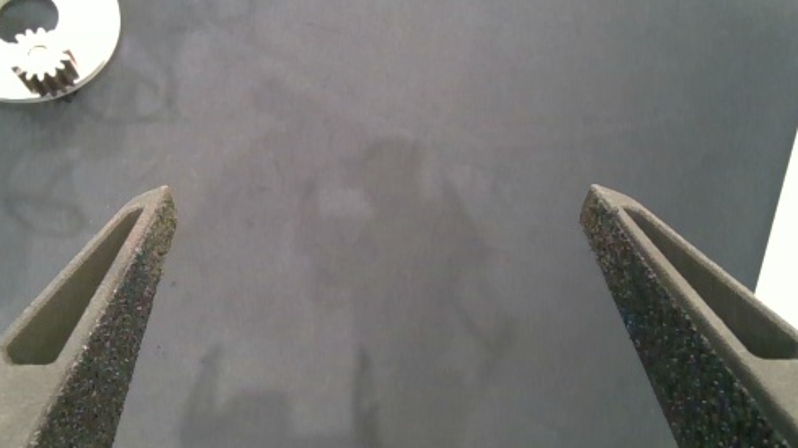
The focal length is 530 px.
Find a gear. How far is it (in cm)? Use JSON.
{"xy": [46, 70], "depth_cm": 37.6}
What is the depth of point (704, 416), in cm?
8.3
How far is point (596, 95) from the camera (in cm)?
47.1
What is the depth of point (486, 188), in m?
0.433
